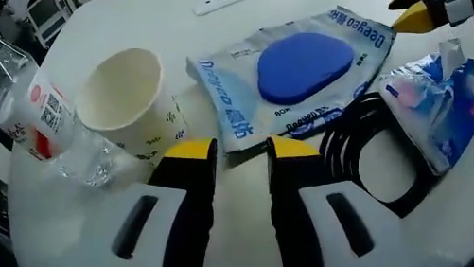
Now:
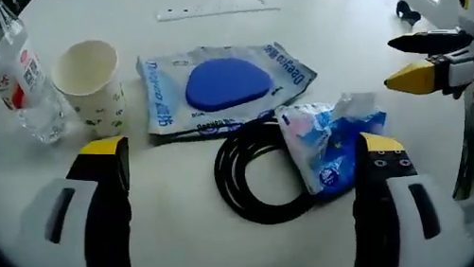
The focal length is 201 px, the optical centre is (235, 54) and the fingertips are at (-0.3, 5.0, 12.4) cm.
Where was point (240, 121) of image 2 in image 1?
[335, 106]
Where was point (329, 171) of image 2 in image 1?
[447, 142]
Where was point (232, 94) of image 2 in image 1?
[315, 75]
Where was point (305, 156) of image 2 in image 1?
[423, 130]
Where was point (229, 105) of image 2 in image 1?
[315, 90]
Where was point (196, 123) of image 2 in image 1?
[284, 123]
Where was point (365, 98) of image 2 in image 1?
[455, 46]
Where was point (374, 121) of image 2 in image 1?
[467, 72]
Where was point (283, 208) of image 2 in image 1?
[401, 202]
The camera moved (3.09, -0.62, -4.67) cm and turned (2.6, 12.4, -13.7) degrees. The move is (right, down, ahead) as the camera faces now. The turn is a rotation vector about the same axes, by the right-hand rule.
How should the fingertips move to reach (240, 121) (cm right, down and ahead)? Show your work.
Same point in image 1: (335, 106)
Lens distortion: too large to triangulate
Depth by eye ≈ 20.8 cm
Right of the camera ≈ 0.6 cm
Down from the camera ≈ 7.2 cm
From the fingertips = (right, down, depth) − fingertips = (0.6, 7.2, 20.8) − (-0.3, 5.0, 12.4) = (0.9, 2.2, 8.4) cm
Between the fingers? no
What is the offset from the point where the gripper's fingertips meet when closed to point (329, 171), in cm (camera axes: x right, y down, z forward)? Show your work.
Same point in image 1: (447, 142)
Lens distortion: too large to triangulate
Depth by eye ≈ 14.3 cm
Right of the camera ≈ 8.5 cm
Down from the camera ≈ 10.5 cm
From the fingertips = (right, down, depth) − fingertips = (8.5, 10.5, 14.3) − (-0.3, 5.0, 12.4) = (8.8, 5.5, 1.9) cm
Between the fingers? no
